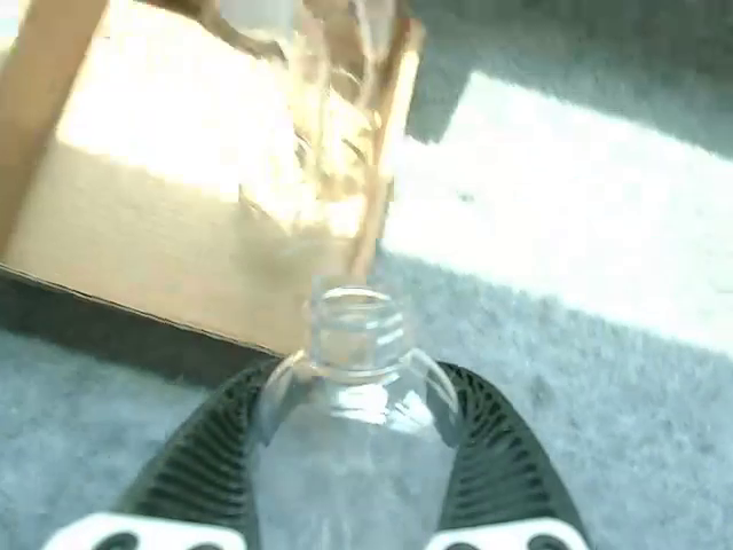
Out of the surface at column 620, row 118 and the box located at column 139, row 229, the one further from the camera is the surface at column 620, row 118.
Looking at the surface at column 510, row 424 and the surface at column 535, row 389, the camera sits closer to the surface at column 510, row 424.
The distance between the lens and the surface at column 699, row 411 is 25 centimeters.
